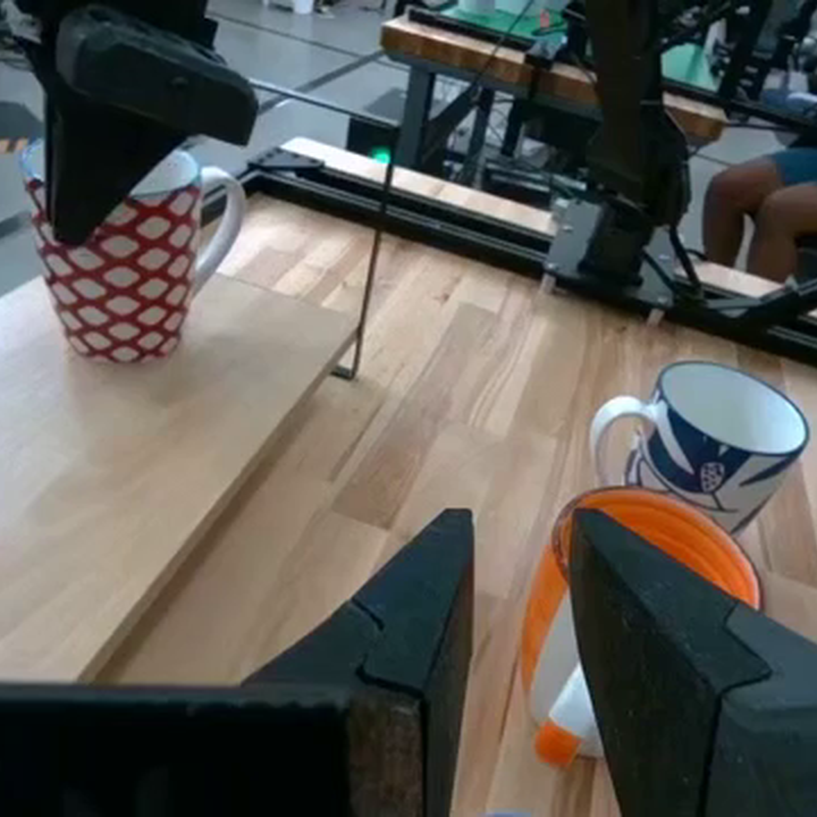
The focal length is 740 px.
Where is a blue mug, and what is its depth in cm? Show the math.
Location: (722, 443)
Edges: (607, 403), (785, 470)
Size in the image = √((785 - 607)² + (470 - 403)²) = 190 px
Actual size ≈ 9.7 cm
Depth = focal length · actual size / size in the image = 740 · 9.7 / 190 = 37.8 cm
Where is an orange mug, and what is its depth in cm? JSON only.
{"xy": [672, 525], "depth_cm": 32.7}
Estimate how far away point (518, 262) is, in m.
0.720
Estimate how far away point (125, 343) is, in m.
0.405
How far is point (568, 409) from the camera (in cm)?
55.5
